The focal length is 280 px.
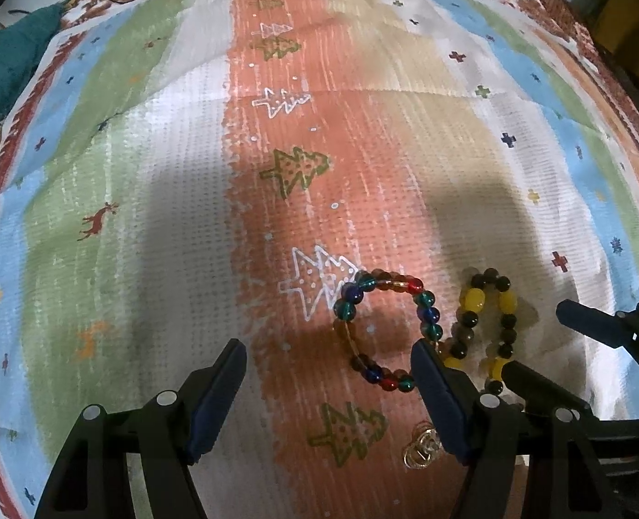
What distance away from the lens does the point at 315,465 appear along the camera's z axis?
11.5cm

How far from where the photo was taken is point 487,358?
0.137 meters

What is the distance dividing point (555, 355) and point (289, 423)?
18.0 centimetres

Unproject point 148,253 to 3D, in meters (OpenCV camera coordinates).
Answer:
(-0.098, -0.005, 0.142)

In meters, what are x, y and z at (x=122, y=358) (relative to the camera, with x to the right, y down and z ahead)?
(-0.108, 0.052, 0.120)

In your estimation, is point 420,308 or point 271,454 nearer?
point 271,454

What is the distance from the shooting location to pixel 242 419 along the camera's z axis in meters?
0.118

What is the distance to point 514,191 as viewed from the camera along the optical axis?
17.6 cm

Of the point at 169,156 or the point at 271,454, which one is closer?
the point at 271,454

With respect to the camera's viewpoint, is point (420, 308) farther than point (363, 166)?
No

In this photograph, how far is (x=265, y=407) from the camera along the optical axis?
12.2 centimetres

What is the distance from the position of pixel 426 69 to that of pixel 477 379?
0.260m

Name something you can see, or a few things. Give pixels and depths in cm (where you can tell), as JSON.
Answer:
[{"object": "striped woven cloth", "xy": [149, 228], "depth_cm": 14.6}, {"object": "multicoloured glass-bead bracelet", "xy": [385, 326]}]

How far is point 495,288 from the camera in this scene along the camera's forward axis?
149mm

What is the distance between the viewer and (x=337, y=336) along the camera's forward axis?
0.136 m

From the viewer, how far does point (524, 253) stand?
0.160 metres

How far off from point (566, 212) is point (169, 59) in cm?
39.1

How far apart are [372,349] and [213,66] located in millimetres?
233
